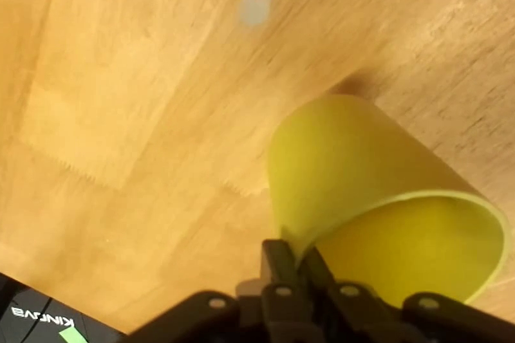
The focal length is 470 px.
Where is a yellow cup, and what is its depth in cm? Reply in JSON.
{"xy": [374, 204], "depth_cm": 14.0}
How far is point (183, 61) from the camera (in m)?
0.25
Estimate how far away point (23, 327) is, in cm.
163.3
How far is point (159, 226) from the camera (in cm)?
35.5
